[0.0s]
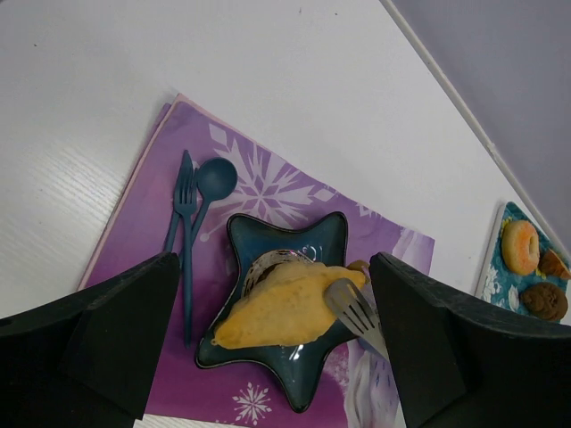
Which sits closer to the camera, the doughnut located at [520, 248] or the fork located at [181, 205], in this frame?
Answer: fork
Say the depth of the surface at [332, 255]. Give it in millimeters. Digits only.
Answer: 408
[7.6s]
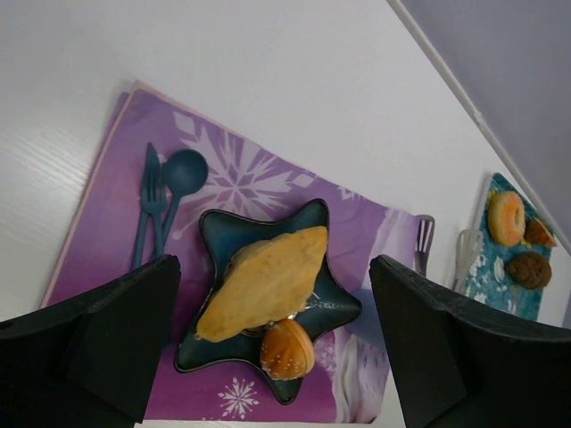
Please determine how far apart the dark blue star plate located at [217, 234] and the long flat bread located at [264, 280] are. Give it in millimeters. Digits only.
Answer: 63
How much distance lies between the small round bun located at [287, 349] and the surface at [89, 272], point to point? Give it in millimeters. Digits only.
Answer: 186
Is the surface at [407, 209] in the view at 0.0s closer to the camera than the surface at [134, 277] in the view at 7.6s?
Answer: No.
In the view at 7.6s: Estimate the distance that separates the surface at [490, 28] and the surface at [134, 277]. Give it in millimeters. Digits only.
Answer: 595
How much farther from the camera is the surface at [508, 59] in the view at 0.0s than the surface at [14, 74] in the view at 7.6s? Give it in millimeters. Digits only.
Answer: 246
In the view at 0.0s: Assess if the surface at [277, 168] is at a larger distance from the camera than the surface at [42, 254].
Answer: Yes.
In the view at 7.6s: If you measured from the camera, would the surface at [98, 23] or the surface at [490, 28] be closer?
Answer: surface at [98, 23]
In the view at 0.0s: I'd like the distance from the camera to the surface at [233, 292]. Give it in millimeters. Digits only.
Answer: 339
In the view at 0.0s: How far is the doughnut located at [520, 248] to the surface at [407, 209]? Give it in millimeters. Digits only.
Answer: 255
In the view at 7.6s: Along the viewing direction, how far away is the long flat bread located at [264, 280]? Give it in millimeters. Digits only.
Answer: 331
